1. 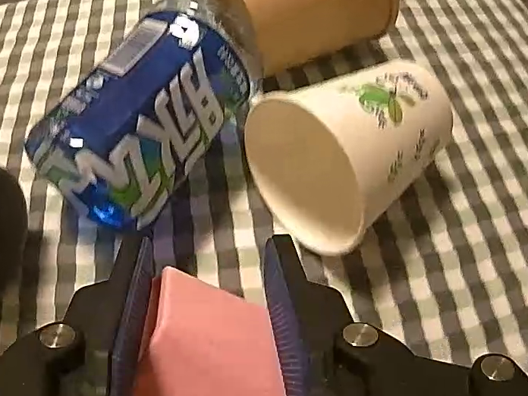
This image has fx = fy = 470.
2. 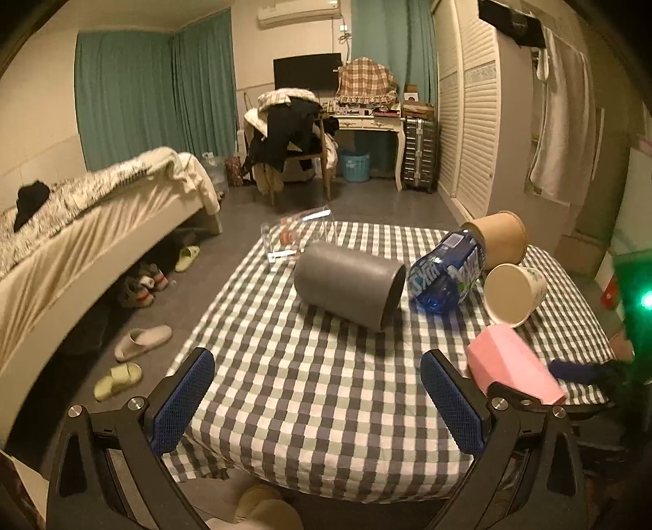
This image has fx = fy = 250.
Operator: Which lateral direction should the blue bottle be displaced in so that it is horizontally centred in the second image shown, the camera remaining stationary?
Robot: left
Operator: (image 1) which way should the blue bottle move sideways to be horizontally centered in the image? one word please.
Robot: right
